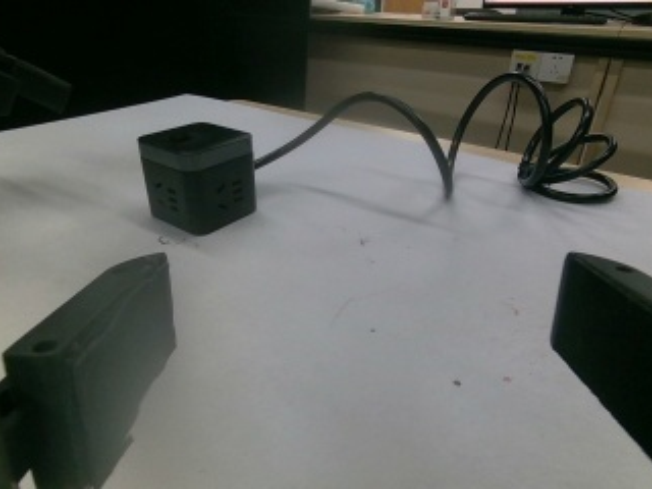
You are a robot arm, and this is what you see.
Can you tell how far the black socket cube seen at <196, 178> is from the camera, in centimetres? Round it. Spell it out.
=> Twenty-seven centimetres
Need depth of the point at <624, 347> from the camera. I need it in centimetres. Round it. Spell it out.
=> Eight centimetres
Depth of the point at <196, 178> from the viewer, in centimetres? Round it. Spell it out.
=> Twenty-seven centimetres
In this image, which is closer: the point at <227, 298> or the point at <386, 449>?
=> The point at <386, 449>
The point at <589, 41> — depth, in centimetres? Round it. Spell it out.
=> One hundred twenty-two centimetres
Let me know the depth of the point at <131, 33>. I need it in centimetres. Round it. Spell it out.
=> Ninety-five centimetres
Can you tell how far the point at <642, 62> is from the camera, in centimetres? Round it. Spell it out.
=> One hundred twenty centimetres
